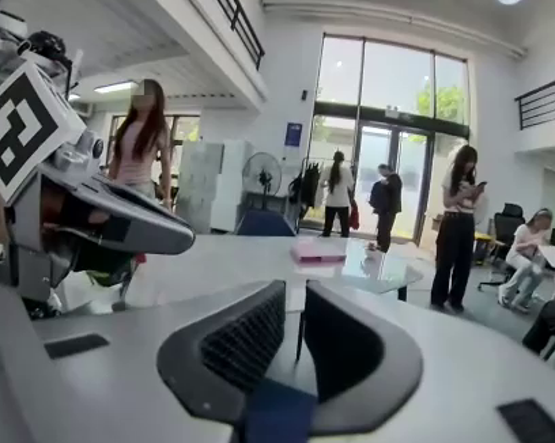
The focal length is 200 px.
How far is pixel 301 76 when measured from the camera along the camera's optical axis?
11.163ft

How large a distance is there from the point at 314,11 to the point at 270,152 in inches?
126.48

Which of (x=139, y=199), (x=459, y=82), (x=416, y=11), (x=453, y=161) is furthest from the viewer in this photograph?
(x=459, y=82)

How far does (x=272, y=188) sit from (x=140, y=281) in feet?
11.299

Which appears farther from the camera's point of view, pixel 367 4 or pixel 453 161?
pixel 367 4

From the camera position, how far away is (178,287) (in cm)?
62.0

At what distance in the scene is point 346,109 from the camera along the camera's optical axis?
3516 mm

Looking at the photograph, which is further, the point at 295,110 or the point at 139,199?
the point at 295,110

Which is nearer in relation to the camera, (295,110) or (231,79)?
(231,79)

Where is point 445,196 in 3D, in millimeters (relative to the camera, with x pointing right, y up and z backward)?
(1591, 182, -1573)

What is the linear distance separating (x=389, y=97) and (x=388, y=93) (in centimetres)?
9.5

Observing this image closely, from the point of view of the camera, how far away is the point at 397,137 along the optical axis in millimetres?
3440

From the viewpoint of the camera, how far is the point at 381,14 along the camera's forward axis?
7.970ft

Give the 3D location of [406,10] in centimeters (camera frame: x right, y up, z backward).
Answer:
(244.5, 402.1, -218.8)

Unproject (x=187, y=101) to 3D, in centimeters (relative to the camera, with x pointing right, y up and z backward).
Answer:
(-212.8, 263.3, -398.5)

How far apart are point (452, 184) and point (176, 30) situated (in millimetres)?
3051

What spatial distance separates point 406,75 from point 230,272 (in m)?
4.863

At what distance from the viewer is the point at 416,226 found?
3652 mm

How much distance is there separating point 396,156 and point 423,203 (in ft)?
3.618

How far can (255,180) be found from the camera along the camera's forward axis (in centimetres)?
368.2

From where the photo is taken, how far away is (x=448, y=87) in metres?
2.885

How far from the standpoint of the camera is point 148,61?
2028 mm

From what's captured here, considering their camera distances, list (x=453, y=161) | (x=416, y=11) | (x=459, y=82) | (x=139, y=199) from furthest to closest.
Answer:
(x=459, y=82) > (x=416, y=11) > (x=453, y=161) > (x=139, y=199)
